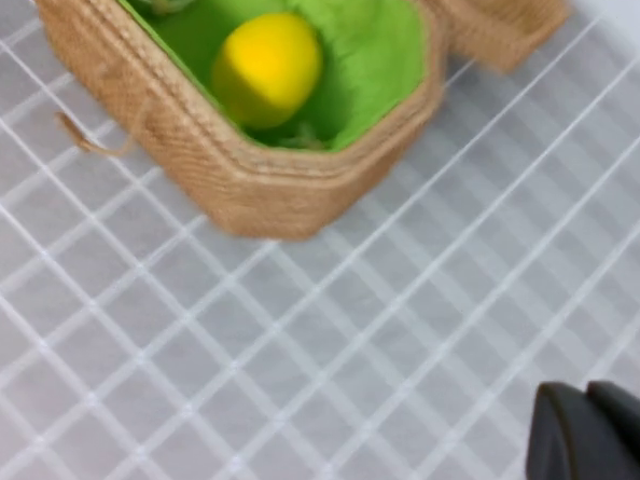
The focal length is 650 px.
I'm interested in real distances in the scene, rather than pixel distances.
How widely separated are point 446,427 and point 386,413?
0.044m

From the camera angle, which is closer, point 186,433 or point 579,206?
point 186,433

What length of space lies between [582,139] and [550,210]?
7.7 cm

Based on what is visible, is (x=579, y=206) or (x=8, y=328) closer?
(x=8, y=328)

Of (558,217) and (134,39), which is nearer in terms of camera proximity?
(134,39)

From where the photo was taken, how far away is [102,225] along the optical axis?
39.5cm

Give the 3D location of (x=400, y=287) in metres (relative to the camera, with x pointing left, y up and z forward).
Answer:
(-0.057, -0.034, 0.461)

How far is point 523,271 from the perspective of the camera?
49.2 centimetres

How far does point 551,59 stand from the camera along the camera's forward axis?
1.832 ft

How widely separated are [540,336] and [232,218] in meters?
0.252

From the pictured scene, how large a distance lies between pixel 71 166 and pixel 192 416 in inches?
6.64

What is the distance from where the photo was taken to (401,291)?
0.461 meters

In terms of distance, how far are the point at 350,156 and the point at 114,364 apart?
18.3 centimetres

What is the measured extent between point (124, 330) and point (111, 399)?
40 mm

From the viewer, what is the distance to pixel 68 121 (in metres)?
0.401

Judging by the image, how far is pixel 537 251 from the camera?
49.9cm

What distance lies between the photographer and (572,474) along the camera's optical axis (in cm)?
8.6

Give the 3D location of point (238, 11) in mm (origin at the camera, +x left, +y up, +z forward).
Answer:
(55, 155, 445)

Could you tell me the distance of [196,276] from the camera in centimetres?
40.7

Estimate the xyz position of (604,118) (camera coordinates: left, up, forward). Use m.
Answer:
(-0.242, 0.104, 0.560)

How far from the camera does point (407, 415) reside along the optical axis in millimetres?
437
